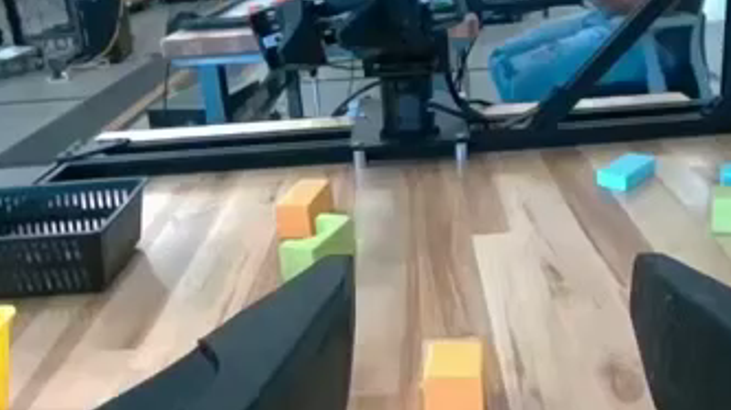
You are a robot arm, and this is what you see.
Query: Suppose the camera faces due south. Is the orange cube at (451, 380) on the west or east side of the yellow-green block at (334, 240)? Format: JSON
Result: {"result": "west"}
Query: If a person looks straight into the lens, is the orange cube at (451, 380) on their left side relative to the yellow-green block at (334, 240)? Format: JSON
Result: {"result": "yes"}
